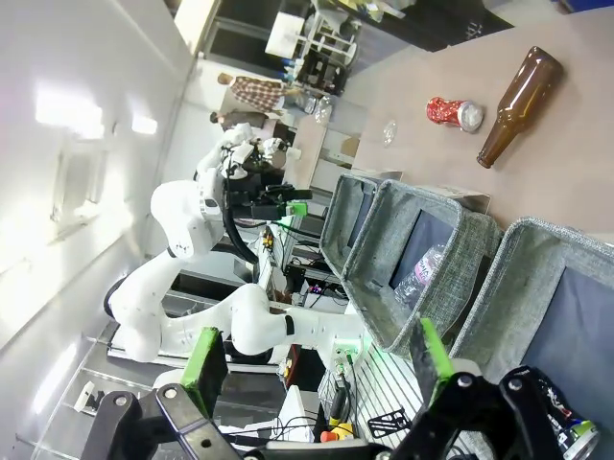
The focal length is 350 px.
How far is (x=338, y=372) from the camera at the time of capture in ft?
3.312

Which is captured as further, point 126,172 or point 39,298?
point 126,172

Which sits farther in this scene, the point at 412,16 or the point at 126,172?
the point at 126,172

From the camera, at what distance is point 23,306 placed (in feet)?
6.411

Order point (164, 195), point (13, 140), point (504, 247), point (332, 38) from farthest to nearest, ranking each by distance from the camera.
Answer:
point (332, 38), point (13, 140), point (164, 195), point (504, 247)

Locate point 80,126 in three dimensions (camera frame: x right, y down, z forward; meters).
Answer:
(-1.982, -0.968, 2.466)

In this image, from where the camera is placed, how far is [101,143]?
2956 millimetres

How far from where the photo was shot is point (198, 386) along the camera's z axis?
0.099 m

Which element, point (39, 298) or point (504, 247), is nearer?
point (504, 247)

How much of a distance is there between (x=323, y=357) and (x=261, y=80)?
14.546 ft

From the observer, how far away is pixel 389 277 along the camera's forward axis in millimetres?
673

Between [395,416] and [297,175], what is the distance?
2070 mm

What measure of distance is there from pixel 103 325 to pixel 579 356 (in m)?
4.533

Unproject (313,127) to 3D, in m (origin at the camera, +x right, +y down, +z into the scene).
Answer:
(0.041, -0.814, 2.507)

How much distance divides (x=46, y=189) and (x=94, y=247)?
1233mm

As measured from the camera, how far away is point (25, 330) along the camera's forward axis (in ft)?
6.627

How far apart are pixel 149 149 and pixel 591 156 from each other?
4.963 m

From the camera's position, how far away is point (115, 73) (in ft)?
9.323

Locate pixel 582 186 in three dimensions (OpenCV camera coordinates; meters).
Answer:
(0.314, -0.058, 0.306)

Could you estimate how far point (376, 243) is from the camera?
688 mm

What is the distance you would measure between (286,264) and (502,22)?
203.2cm

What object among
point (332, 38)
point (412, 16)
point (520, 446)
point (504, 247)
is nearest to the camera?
point (520, 446)

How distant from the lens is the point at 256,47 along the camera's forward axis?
4.733 metres
